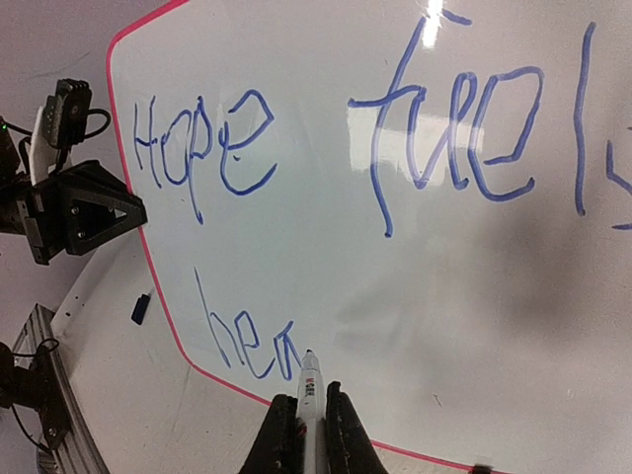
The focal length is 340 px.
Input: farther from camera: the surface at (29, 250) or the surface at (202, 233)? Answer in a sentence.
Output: The surface at (29, 250) is more distant.
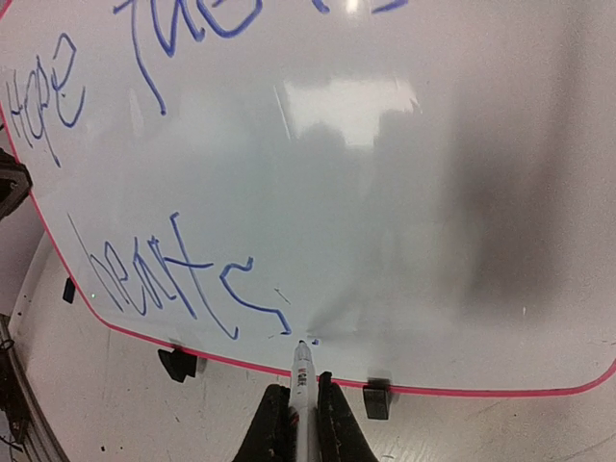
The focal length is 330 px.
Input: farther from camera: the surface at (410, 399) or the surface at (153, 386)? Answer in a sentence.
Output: The surface at (153, 386) is more distant.
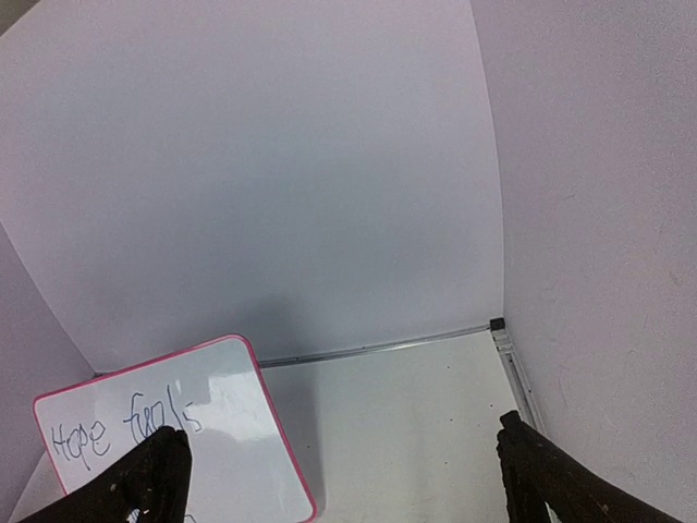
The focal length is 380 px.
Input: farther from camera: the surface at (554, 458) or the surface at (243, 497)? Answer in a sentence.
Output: The surface at (243, 497) is more distant.
